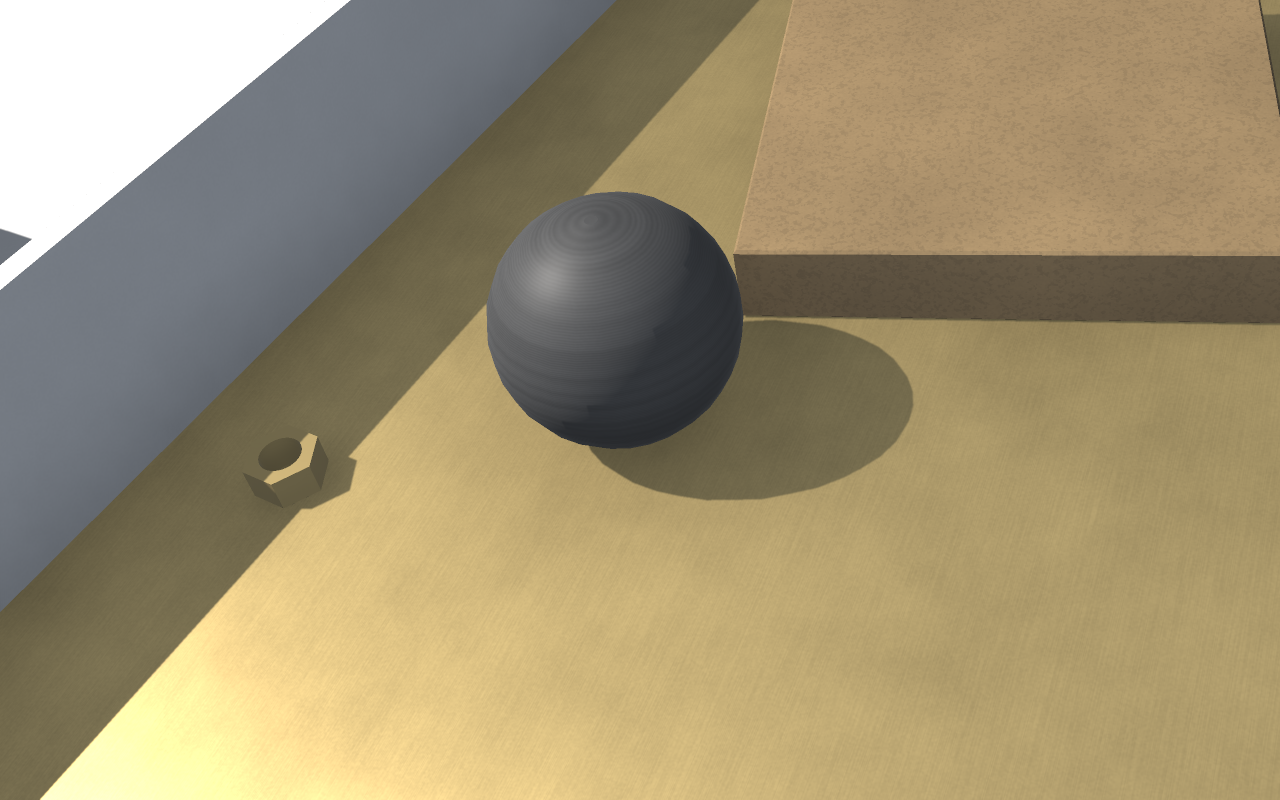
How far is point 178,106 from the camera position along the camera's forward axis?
542 mm

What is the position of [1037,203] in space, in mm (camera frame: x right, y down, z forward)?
(109, -54, 387)

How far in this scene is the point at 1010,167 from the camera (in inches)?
15.72

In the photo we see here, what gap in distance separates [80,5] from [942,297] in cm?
42.5

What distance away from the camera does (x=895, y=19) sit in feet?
1.519

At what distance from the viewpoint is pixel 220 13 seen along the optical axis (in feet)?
1.938

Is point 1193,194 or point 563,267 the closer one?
point 563,267

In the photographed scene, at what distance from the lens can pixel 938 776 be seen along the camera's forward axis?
0.982 ft

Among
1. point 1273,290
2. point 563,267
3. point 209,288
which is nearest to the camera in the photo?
point 563,267

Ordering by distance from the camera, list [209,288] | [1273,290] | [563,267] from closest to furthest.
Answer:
[563,267] → [1273,290] → [209,288]

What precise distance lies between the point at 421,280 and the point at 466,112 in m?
0.076

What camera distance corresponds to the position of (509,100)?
0.509 meters

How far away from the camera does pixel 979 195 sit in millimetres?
393

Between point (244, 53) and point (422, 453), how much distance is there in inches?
9.81

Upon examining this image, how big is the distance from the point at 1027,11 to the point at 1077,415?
0.517ft

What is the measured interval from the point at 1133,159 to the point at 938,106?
0.201ft

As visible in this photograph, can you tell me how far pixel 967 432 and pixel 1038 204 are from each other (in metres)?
0.070

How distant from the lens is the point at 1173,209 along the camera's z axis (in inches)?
14.80

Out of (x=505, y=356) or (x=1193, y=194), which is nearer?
(x=505, y=356)

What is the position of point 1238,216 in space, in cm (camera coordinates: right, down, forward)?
(15.7, -4.8, 37.0)

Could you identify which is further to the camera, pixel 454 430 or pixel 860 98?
pixel 860 98

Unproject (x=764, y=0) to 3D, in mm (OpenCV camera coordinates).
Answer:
(47, -151, 533)

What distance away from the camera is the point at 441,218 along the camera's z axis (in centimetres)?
46.9
